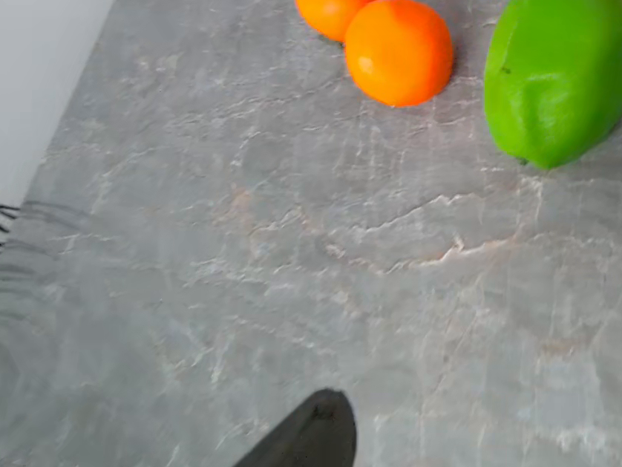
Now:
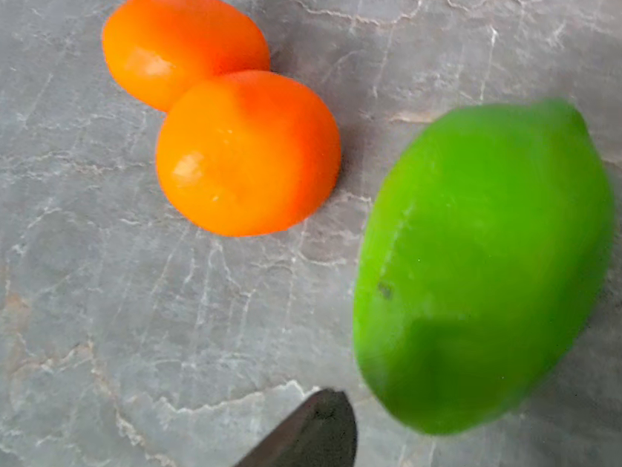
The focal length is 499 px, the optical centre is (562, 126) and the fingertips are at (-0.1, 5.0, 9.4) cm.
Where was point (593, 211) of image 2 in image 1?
out of view
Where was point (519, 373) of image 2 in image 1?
[585, 111]
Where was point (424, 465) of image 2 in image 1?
[533, 221]
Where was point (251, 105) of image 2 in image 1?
[401, 11]
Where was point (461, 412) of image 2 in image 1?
[558, 147]
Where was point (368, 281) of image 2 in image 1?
[495, 68]
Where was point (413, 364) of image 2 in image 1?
[527, 114]
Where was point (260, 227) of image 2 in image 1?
[412, 98]
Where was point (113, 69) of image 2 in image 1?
[302, 13]
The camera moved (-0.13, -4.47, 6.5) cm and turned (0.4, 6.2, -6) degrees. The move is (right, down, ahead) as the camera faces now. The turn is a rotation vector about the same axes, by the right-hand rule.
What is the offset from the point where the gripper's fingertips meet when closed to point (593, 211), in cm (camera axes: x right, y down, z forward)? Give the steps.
Match in image 1: out of view, so can't triangulate
Estimated depth ≈ 9.7 cm
Right of the camera = (x - centre x) · depth / focal length = (593 - 562) · 9.7 / 499 = 0.6 cm
Down from the camera = (y - centre y) · depth / focal length = (211 - 126) · 9.7 / 499 = 1.7 cm
Offset = (right, down, depth) - fingertips = (0.6, 1.7, 9.7) - (-0.1, 5.0, 9.4) = (0.7, -3.3, 0.3) cm
Between the fingers? no
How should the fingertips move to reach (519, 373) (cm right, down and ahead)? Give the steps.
Match in image 1: (585, 111)
Lens distortion: small
Corrected for the turn = (585, 111) rotated by (-0.4, -6.2, 6) degrees = (532, 114)
Parallax in y = 114 - 373 = -259 px
Pixels from centre = 114 - 126 = -12 px
Depth = (focal length · move down - pixels from centre · move ahead) / parallax = (499 · (-4.47) - (-12) · 6.5) / (-259) = (-2230.53 - (-78)) / (-259) = -2152.53 / (-259) = 8.3 cm
Right of the camera ≈ -0.7 cm
Down from the camera ≈ 3.8 cm
Offset = (right, down, depth) - fingertips = (-0.7, 3.8, 8.3) - (-0.1, 5.0, 9.4) = (-0.6, -1.2, -1.1) cm
Between the fingers? maybe
